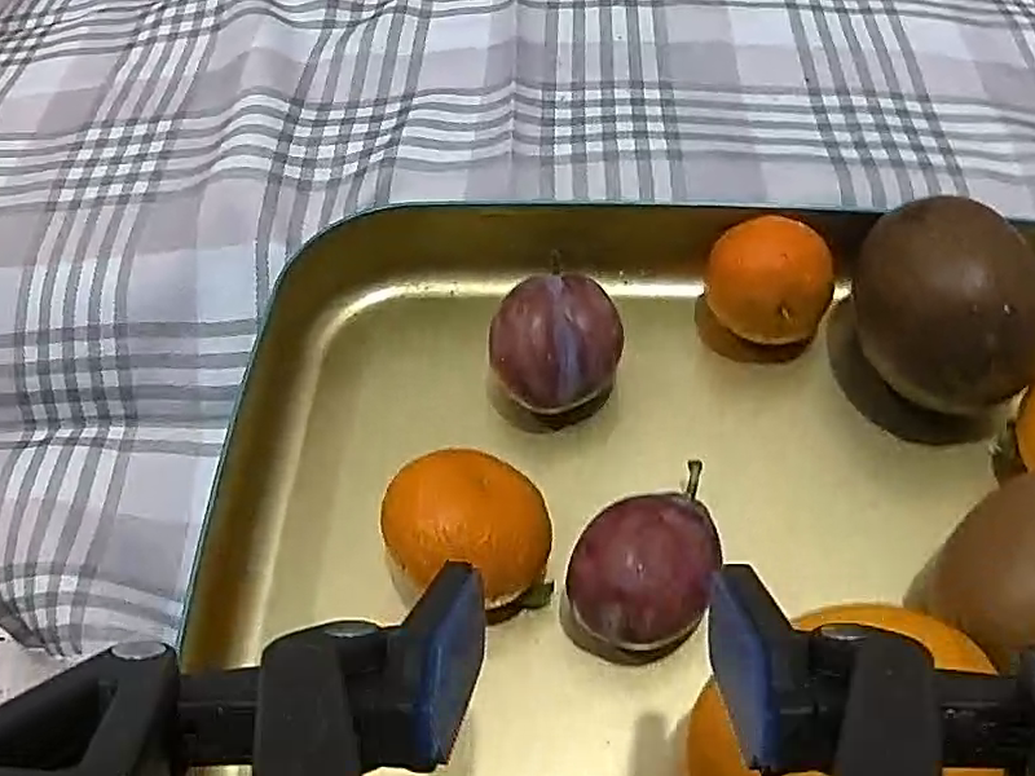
Picture this frame reflected across its horizontal center line. On which side of the plum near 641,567, left or right, does the orange near 453,502 land?
left

From the camera's view, which side of the orange near 453,502 faces away from the plum, right or left, so a sideways reach there won't hit the plum?
left

